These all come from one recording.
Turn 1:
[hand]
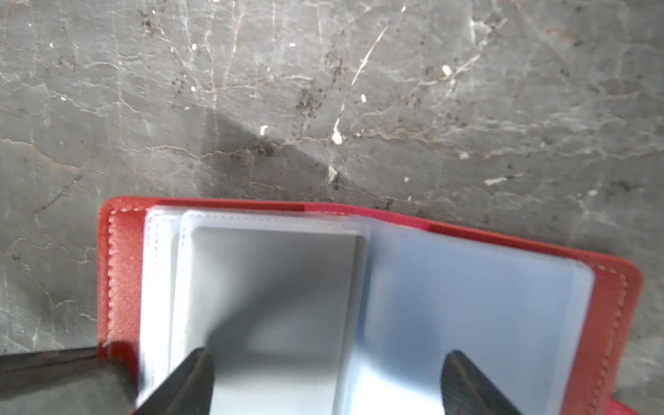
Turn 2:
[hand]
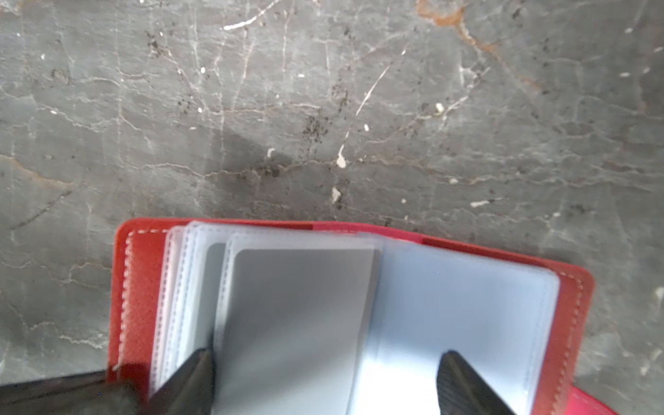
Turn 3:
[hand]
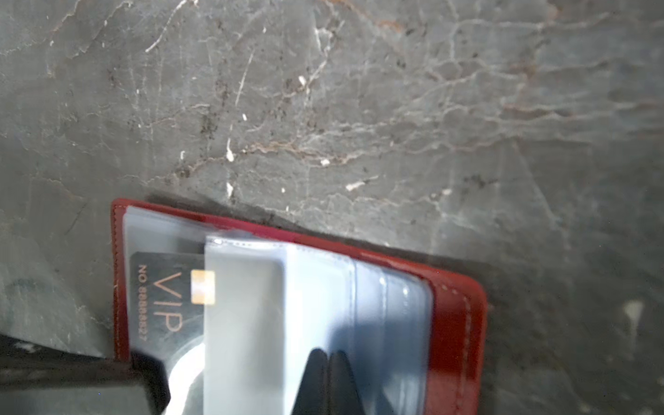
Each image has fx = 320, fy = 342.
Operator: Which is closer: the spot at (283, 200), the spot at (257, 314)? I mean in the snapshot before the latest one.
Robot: spot at (257, 314)
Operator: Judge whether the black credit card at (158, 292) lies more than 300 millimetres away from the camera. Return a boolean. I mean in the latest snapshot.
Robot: False
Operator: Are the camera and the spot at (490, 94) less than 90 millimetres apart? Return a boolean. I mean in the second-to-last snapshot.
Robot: False
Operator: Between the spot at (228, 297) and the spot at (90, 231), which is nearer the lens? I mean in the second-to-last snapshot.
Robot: spot at (228, 297)
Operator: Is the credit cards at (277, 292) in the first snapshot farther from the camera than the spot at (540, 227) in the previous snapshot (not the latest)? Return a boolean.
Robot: False
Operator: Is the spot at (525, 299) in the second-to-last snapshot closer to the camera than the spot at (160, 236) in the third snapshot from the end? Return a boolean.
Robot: False
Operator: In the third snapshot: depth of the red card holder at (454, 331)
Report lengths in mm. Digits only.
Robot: 82
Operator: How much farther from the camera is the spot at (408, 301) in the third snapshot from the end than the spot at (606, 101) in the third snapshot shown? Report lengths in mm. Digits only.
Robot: 39
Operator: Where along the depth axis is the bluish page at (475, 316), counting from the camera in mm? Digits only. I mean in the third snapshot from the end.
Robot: 100
